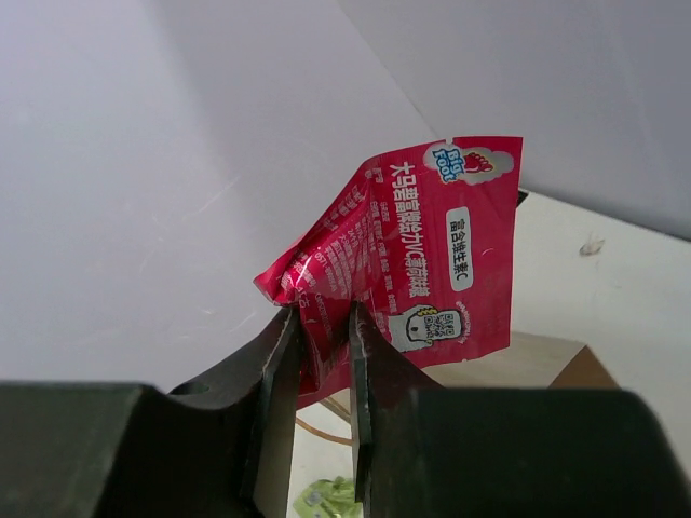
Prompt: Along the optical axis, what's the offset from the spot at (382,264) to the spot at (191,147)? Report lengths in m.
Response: 0.481 m.

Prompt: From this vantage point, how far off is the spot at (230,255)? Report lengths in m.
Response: 0.697 m.

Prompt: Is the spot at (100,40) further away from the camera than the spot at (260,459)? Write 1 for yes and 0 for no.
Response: 1

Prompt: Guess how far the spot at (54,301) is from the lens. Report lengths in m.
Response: 0.622 m.

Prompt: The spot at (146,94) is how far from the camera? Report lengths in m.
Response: 0.568 m.

